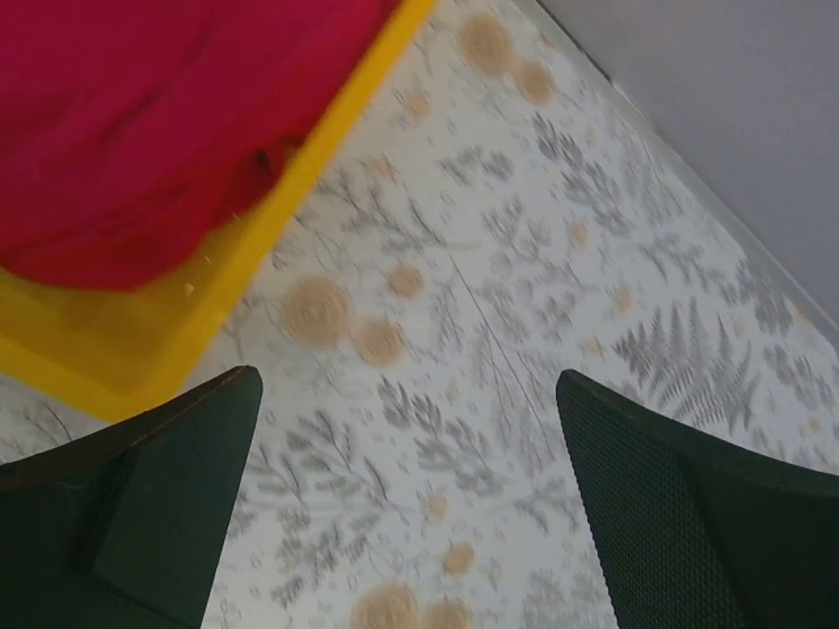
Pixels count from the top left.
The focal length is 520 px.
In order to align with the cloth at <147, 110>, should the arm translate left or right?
Left.
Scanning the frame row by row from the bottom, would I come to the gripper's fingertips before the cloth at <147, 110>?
Yes.
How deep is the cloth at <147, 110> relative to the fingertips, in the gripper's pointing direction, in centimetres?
Approximately 12.6 centimetres.
